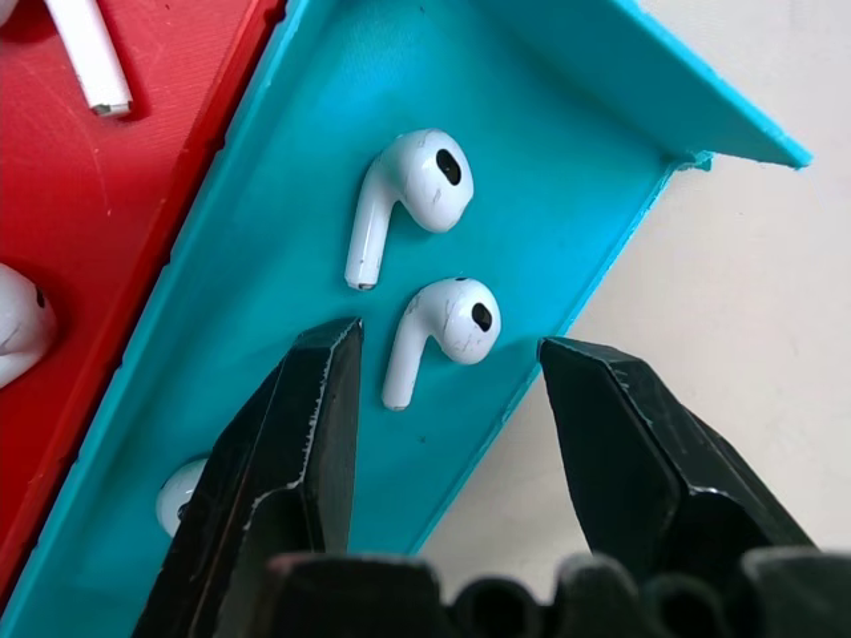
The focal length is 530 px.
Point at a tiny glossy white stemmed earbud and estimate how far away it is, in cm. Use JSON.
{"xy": [440, 332], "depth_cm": 9.2}
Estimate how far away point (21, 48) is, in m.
0.077
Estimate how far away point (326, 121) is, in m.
0.091
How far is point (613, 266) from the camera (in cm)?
11.0
